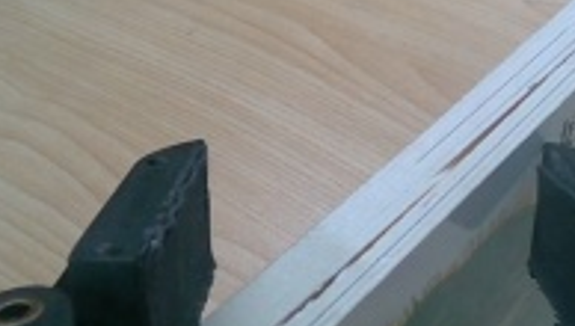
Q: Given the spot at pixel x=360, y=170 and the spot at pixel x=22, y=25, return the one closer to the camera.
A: spot at pixel x=360, y=170
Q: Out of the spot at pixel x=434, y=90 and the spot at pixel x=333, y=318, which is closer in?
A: spot at pixel x=333, y=318
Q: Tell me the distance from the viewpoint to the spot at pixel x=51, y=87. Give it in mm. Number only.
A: 334
